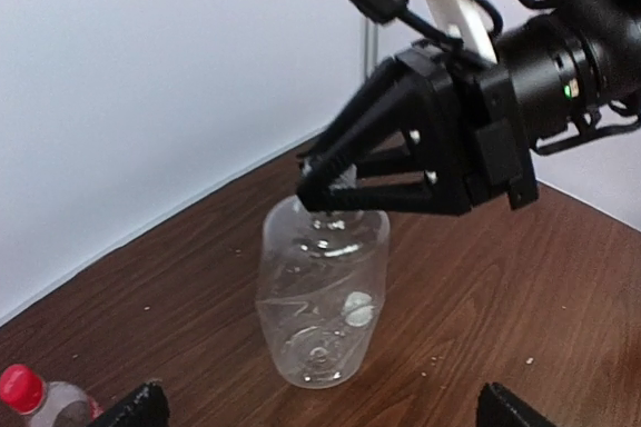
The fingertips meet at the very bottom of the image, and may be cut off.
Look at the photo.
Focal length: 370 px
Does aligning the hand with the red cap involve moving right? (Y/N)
N
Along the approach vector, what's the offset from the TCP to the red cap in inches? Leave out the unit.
1.8
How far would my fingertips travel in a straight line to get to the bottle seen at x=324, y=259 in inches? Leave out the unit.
3.8
